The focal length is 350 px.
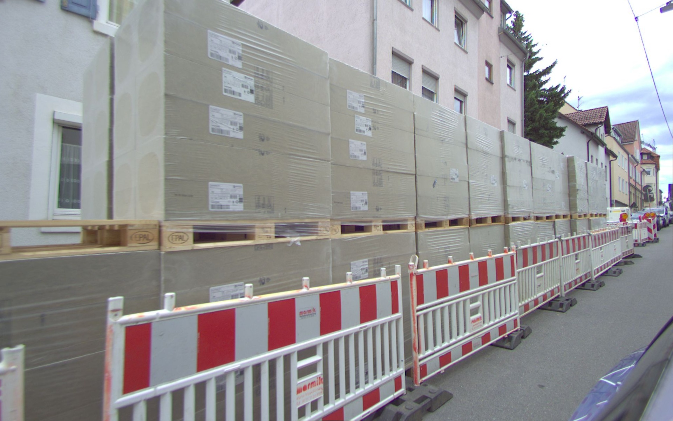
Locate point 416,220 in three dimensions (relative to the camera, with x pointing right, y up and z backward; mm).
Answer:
(846, -134, -3468)

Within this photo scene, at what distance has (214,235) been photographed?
2369mm

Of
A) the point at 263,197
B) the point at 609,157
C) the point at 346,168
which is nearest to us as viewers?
the point at 263,197

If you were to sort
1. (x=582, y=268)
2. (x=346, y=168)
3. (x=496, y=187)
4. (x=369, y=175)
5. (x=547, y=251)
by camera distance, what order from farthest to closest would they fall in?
(x=582, y=268) → (x=547, y=251) → (x=496, y=187) → (x=369, y=175) → (x=346, y=168)

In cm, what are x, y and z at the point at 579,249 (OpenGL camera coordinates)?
(465, -78, -654)

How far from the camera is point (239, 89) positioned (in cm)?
199

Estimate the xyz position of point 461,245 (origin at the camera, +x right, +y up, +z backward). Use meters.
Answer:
(1.52, -0.44, -4.08)

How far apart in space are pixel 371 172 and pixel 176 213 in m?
1.69

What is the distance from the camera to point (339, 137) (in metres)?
2.70

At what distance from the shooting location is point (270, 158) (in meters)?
2.18

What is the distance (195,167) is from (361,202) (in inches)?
56.3

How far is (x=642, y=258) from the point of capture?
10749 millimetres

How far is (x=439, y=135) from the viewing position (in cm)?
379

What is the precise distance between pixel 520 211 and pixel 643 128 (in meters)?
63.9

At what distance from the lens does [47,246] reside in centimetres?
176

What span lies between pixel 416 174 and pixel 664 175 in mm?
95623

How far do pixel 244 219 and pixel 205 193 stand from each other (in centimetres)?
27

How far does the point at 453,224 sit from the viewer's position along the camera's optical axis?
403 cm

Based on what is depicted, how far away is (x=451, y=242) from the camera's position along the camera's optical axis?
389 centimetres

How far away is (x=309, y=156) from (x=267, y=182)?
1.39 feet

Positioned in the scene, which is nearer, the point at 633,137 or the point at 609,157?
the point at 609,157

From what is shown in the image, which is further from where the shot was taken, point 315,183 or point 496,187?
point 496,187

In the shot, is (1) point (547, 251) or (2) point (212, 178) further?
(1) point (547, 251)
